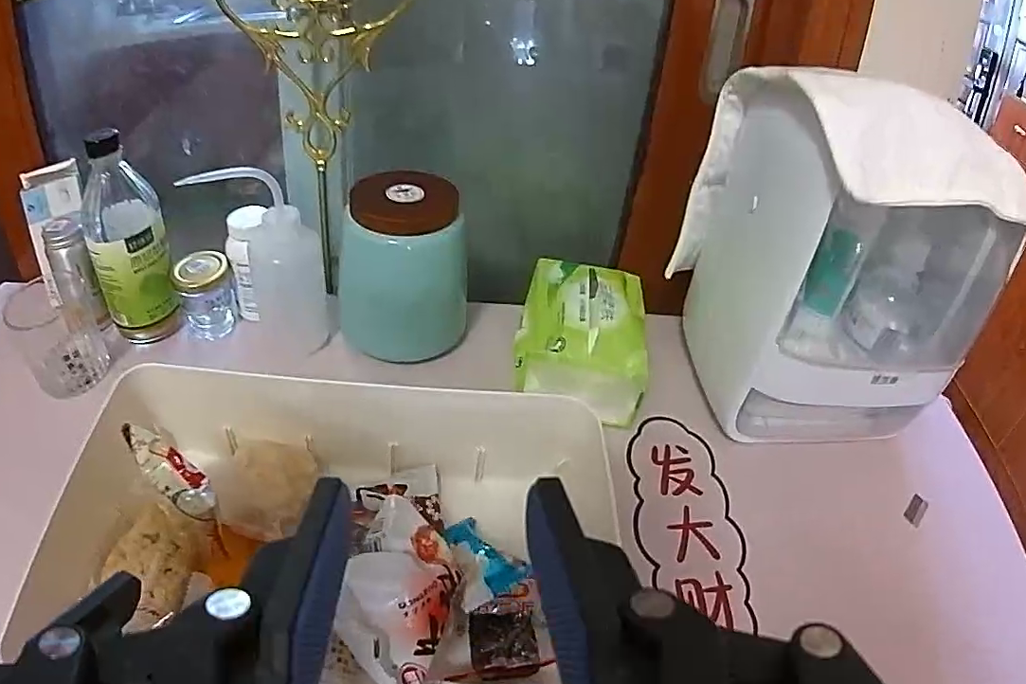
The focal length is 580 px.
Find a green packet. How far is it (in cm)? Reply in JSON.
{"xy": [579, 342], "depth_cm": 41.8}
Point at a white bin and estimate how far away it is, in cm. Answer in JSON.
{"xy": [490, 444], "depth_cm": 37.9}
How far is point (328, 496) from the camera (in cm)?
10.6
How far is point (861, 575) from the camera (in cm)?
33.3
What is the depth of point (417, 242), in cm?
41.8
